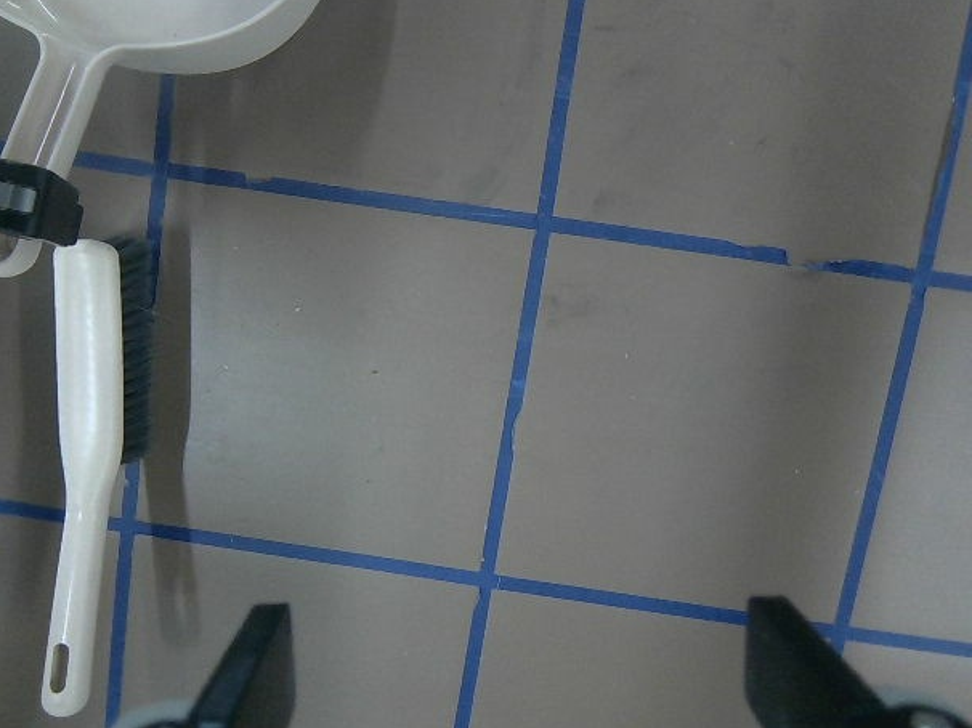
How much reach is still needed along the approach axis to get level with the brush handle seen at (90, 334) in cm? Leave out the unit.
27.3

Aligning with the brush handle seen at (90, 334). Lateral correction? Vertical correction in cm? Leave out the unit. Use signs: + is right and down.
-22.7, -4.2

